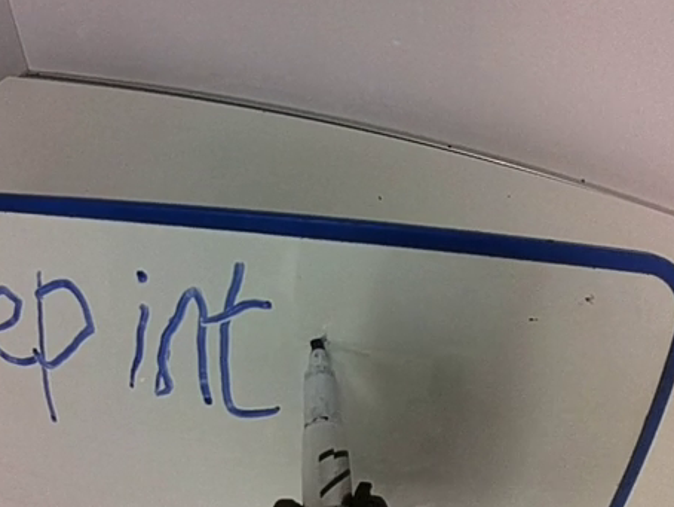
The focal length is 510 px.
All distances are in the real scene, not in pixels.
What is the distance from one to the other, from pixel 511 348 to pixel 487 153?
0.450 metres

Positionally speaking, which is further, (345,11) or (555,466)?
(345,11)

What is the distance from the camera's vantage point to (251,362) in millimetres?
141

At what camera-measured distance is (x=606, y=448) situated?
0.139 metres

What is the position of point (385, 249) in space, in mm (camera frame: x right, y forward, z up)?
(12, 130, 1)

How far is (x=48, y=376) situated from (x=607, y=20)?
0.490m

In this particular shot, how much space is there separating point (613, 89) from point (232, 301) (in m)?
0.454

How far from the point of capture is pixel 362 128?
0.571 meters

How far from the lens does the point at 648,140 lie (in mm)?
450

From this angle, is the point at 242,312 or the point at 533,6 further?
the point at 533,6

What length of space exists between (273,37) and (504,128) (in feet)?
0.895

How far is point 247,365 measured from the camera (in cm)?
14.1

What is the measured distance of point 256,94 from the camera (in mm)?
606

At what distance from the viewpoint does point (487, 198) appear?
45.6 cm

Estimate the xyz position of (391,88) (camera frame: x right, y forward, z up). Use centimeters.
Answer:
(5.9, 53.4, 17.8)

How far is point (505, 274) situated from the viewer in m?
0.128

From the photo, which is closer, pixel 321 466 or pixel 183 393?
pixel 321 466

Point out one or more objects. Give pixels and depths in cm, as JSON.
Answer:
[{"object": "white marker", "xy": [322, 418], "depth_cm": 10.9}]
